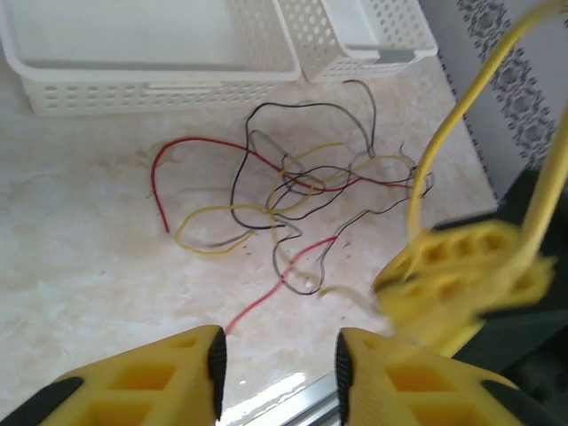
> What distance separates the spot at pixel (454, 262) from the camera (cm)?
14.4
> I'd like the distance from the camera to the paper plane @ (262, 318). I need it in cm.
paper plane not found
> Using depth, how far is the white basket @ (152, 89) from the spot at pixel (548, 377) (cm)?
33.5
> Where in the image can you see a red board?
no red board in this image
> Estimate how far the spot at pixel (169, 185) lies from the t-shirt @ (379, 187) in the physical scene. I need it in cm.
not in view
